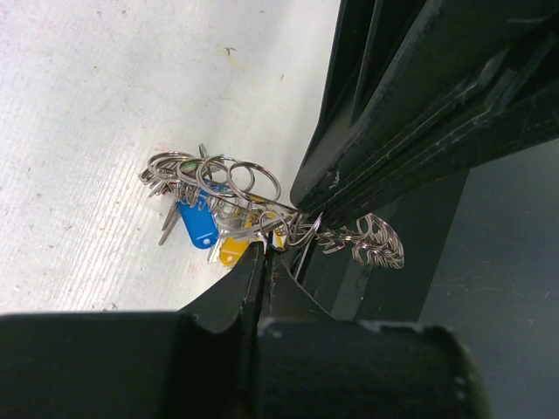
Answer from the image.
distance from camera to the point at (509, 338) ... 377 millimetres
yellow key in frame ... yep
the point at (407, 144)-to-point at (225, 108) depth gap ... 209 millimetres
